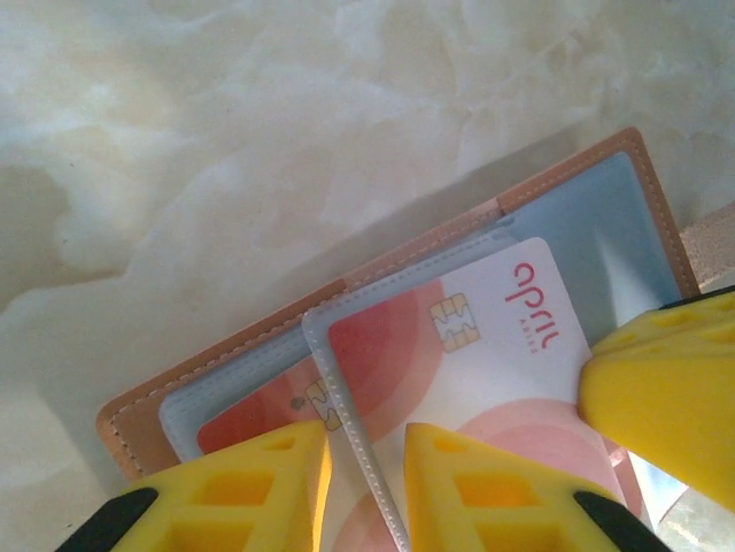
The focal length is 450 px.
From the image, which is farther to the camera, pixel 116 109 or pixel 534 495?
pixel 116 109

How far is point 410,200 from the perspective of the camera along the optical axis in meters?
0.115

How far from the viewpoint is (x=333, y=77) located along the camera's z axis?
0.350 feet

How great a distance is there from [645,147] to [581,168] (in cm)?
3.1

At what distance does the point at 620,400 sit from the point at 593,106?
93mm

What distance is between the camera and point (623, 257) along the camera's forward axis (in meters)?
0.126

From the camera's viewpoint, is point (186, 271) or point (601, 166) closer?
point (186, 271)

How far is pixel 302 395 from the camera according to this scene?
3.65 inches

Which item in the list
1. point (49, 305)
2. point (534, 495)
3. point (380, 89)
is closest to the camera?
point (534, 495)

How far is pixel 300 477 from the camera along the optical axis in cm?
6.8

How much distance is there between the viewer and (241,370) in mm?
92

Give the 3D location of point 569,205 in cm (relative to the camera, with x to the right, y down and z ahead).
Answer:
(5.5, -1.9, 11.8)

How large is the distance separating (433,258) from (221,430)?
0.058 metres

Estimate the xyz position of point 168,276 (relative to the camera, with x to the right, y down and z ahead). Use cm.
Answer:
(-4.0, -0.1, 9.3)

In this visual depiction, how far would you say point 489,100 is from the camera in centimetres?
12.5

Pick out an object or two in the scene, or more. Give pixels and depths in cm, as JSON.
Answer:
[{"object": "salmon-pink card holder", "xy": [218, 362], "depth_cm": 9.4}, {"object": "orange-red card", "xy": [247, 420], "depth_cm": 9.0}]

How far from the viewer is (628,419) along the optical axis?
0.095 meters

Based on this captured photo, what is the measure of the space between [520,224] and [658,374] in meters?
0.043
